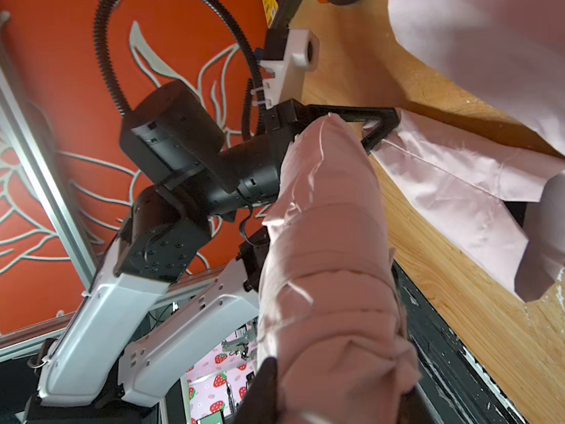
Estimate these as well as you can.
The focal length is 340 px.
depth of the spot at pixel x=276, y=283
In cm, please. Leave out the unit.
10.4
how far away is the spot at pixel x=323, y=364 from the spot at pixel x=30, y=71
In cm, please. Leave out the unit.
64.1
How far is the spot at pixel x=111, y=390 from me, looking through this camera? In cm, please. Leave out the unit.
43.7
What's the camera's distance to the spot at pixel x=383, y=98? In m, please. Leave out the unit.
0.327
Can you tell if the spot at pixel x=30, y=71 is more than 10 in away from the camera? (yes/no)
yes
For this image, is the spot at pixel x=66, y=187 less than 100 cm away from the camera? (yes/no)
yes
